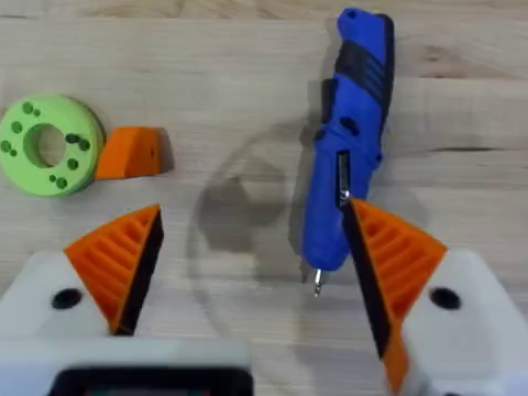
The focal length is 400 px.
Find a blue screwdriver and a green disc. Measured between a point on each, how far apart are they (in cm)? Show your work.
Blue screwdriver: pixel (356, 92), depth ≈ 30.4 cm
Green disc: pixel (36, 111), depth ≈ 34.2 cm
Gap in the image plane ≈ 26.2 cm
Depth gap = 34.2 - 30.4 = 3.8 cm
Straight-line distance = √(gap in the image plane² + depth gap²) = √(26.2² + 3.8²) = 26.5 cm
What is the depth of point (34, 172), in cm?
34.4
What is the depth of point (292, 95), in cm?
34.4
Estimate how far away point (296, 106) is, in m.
0.345
